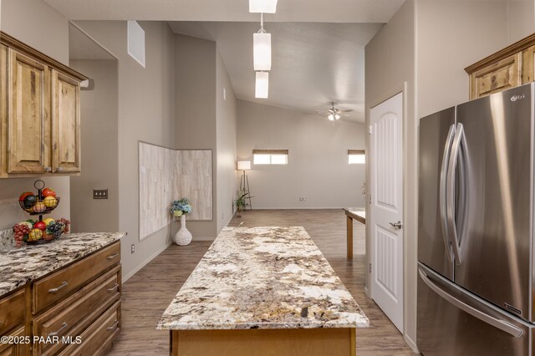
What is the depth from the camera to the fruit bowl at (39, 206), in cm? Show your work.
Edges: (21, 208), (59, 201)
Actual size across the line of sight ≈ 26.4 cm
Size in pixels = sqrt((59 - 21)^2 + (208 - 201)^2) = 39 px
Focal length ≈ 300 px
Distance from the camera = focal length * actual size / size in pixels = 300 * 26.4 / 39 = 203.1 cm
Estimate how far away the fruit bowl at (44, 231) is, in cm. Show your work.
Edges: (13, 234), (69, 227)
Actual size across the line of sight ≈ 36.7 cm
Size in pixels = sqrt((69 - 13)^2 + (234 - 227)^2) = 56 px
Distance from the camera = focal length * actual size / size in pixels = 300 * 36.7 / 56 = 196.6 cm
